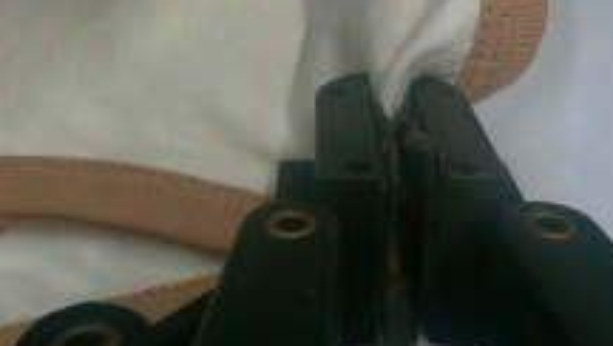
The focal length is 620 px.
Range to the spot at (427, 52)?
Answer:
0.097m
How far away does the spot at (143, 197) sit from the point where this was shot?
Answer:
0.096m
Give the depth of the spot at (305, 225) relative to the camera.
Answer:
0.075m
